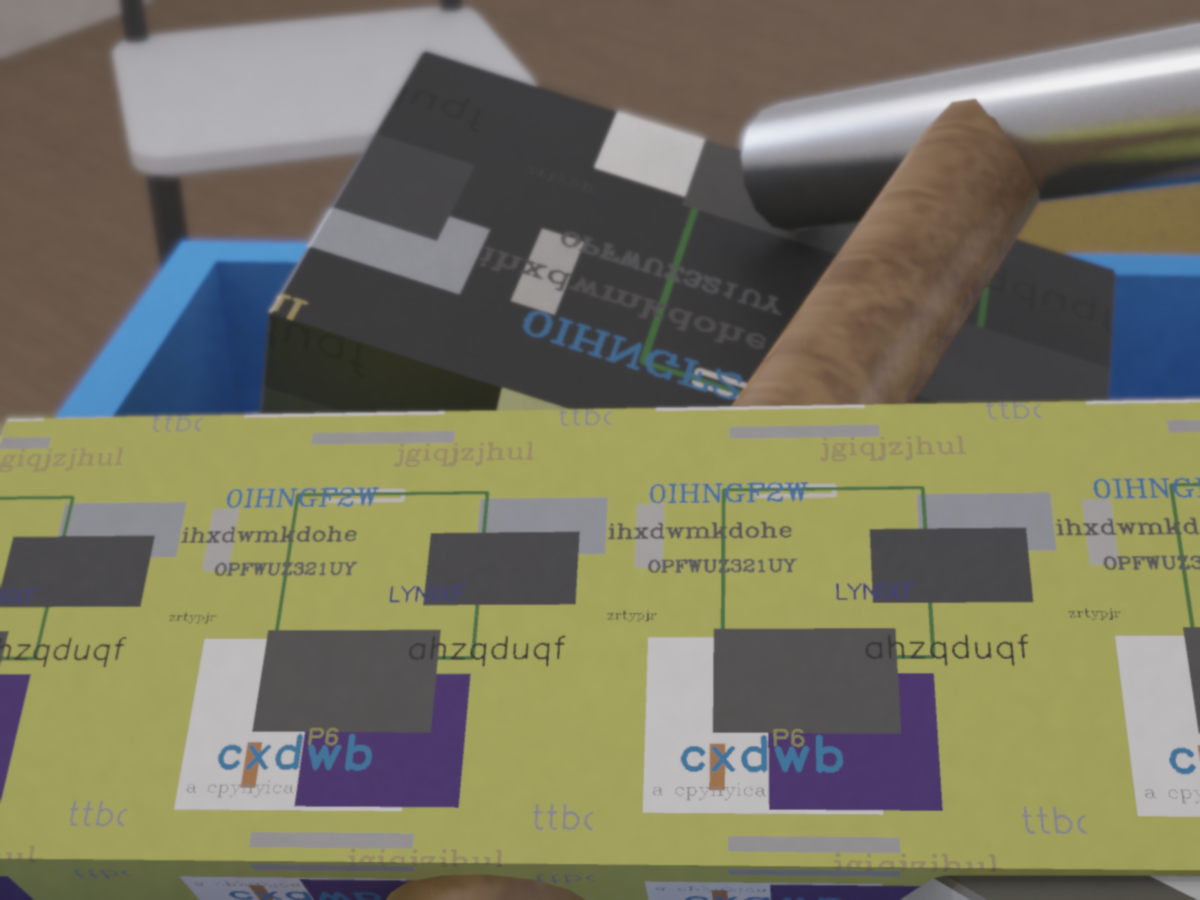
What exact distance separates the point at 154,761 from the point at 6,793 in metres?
0.021

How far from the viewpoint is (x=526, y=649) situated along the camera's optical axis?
25.5cm

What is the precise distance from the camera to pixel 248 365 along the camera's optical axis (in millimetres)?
478

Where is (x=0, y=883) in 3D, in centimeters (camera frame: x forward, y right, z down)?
(25.4, -8.6, 6.2)

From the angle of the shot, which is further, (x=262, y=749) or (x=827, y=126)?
(x=827, y=126)

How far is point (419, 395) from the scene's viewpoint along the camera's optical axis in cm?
33.4

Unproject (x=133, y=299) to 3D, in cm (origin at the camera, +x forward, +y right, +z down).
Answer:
(256.2, -67.4, -21.8)

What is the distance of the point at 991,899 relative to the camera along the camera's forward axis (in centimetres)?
22.6

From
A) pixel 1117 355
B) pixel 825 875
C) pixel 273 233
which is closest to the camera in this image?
pixel 825 875

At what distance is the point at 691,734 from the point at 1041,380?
14.7 centimetres

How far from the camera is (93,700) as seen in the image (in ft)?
0.842

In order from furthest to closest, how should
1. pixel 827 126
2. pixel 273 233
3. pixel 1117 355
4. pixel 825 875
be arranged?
1. pixel 273 233
2. pixel 1117 355
3. pixel 827 126
4. pixel 825 875

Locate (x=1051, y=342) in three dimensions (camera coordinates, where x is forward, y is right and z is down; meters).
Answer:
(0.368, 0.094, -0.022)

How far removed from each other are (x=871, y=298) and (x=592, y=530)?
2.65 inches

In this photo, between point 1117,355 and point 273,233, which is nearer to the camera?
point 1117,355

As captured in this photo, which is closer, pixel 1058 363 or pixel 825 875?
pixel 825 875

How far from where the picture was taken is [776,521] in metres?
0.262

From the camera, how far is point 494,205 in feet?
1.186

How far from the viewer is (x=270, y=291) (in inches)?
18.36

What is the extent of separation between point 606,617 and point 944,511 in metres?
0.052

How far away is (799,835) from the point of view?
0.236 meters

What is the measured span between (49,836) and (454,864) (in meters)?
0.057

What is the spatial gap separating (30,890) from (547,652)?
8.3 cm
